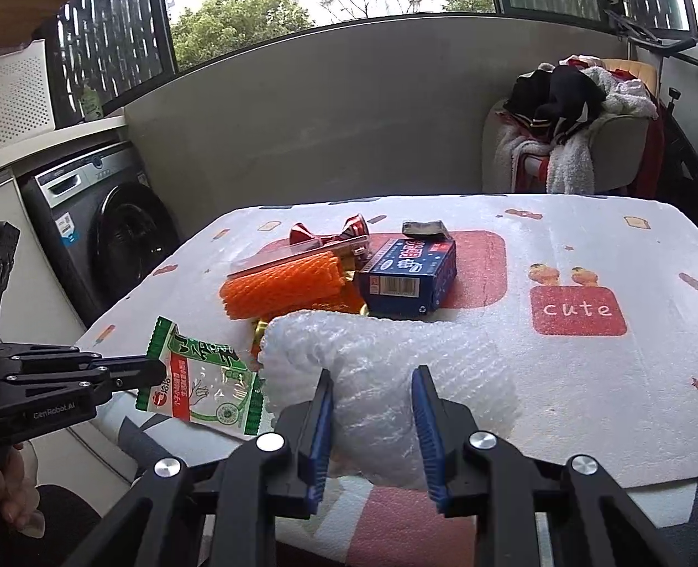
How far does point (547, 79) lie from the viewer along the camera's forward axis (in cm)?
88.3

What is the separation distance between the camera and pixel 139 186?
3.266ft

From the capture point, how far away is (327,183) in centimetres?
129.3

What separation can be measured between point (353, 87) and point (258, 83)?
0.35 meters

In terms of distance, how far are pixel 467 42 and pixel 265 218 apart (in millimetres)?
1059

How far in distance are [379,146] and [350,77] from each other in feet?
0.98

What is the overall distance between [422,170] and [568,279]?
1085 mm

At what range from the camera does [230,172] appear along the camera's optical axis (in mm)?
1217

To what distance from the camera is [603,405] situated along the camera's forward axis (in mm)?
178

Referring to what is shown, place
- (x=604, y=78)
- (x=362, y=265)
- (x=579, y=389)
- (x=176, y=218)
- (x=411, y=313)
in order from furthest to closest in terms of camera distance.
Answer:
(x=176, y=218) > (x=604, y=78) > (x=362, y=265) > (x=411, y=313) > (x=579, y=389)

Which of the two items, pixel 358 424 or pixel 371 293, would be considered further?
pixel 371 293

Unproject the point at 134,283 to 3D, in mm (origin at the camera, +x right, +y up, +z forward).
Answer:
(-746, 7, 1008)

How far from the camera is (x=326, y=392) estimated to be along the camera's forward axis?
0.353 feet

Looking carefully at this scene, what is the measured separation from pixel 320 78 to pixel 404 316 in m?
1.09

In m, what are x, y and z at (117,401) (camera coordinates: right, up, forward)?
(-0.272, -0.132, 0.310)

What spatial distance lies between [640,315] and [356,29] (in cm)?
123.8

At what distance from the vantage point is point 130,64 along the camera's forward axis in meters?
1.05

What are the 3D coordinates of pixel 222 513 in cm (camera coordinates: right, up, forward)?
(-2.5, -4.3, 5.1)

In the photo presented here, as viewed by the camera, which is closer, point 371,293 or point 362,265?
point 371,293

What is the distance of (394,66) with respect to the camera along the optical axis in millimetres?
1066

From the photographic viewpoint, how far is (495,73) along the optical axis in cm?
107.6

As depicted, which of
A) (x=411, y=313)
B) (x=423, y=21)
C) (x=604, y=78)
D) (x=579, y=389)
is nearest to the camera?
(x=579, y=389)

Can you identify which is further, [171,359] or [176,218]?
[176,218]
